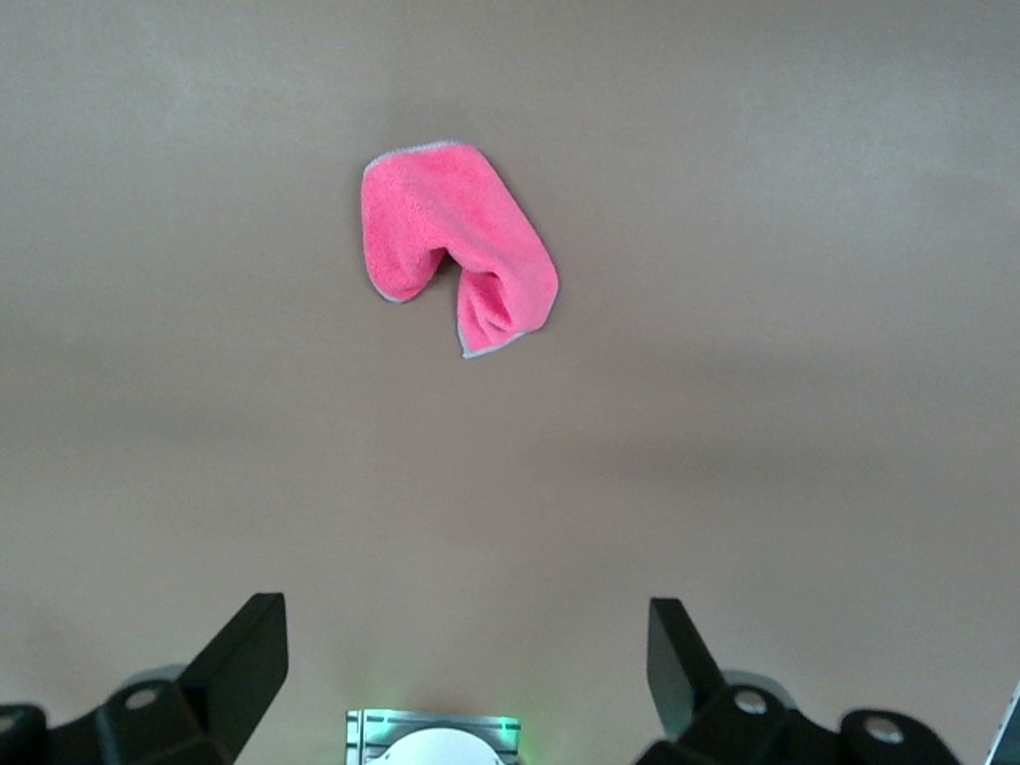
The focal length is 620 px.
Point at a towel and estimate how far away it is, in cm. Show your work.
Location: (437, 203)
Edges: (385, 154), (510, 341)
Size in the image = sqrt((510 - 385)^2 + (341 - 154)^2) = 225 px
Real size ≈ 18.9 cm
Depth = focal length * real size / size in the image = 620 * 18.9 / 225 = 52.1 cm
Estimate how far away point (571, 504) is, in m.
0.61
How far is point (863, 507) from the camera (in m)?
0.63
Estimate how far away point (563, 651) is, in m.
0.66
